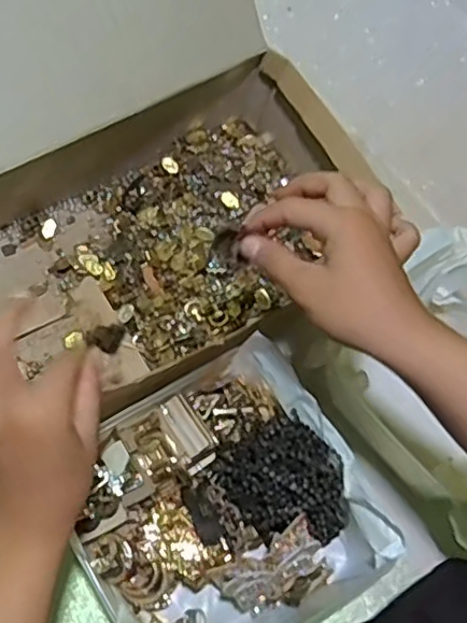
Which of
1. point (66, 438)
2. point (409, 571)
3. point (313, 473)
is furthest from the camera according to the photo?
point (409, 571)

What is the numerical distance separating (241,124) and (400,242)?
271 millimetres

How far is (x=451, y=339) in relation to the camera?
39.1 centimetres

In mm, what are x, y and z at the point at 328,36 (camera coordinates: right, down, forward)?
(92, -278, 734)

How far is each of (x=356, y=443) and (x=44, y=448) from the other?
308 millimetres

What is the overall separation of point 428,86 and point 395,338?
447mm

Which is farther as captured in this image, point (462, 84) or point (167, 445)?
point (462, 84)

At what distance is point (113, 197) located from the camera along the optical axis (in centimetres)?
62.1

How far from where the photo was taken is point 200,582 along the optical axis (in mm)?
472

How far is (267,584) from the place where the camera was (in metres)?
0.470

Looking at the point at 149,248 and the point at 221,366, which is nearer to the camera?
the point at 221,366

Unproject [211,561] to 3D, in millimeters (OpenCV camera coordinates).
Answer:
(-16, 184, 476)

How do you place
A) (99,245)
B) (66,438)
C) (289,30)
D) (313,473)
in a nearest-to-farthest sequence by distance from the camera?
(66,438) → (313,473) → (99,245) → (289,30)

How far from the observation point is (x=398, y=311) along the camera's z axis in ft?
1.278

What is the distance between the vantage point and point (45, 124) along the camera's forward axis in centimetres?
50.8

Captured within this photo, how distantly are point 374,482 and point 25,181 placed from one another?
14.86 inches

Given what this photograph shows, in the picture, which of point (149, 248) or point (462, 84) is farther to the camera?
point (462, 84)

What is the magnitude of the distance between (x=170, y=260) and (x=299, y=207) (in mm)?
197

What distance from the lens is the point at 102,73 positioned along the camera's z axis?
0.527m

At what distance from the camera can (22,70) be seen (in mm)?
496

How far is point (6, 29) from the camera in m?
0.487

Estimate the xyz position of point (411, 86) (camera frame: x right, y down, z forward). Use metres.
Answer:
(0.177, -0.227, 0.746)

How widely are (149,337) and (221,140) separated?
21.0 cm
